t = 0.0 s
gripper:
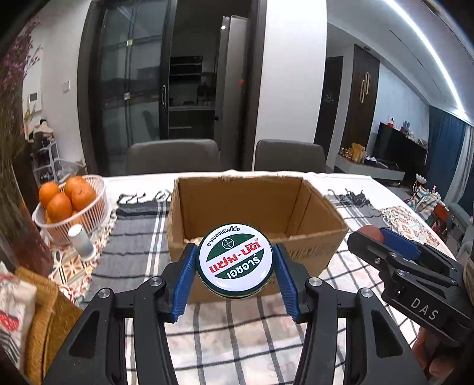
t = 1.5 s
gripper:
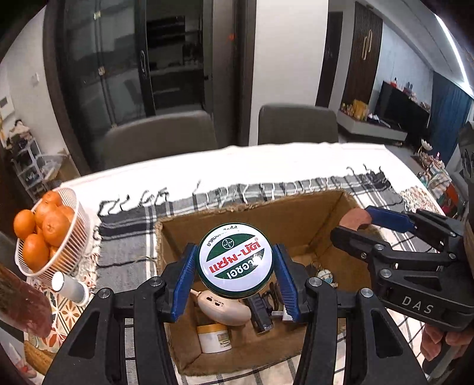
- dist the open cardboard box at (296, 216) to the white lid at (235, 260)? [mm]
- I get 148 mm.
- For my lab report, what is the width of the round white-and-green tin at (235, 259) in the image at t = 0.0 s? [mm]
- Close to 45 mm.
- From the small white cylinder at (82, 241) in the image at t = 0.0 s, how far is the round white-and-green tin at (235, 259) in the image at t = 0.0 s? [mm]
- It comes to 356 mm.
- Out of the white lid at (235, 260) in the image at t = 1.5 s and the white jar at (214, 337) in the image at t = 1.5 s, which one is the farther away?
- Farther: the white jar
